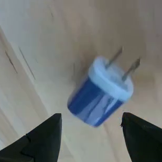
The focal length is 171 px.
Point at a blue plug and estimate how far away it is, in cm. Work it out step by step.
Location: (100, 92)
Opposite edges: (87, 74), (127, 100)
Apparent size = √((127 − 87)² + (100 − 74)²) = 48 px
True size ≈ 2.8 cm
Depth = focal length × true size ÷ apparent size = 171 × 2.8 ÷ 48 = 10.0 cm
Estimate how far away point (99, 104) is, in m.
0.103
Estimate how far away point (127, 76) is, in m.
0.116
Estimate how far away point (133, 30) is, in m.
0.107
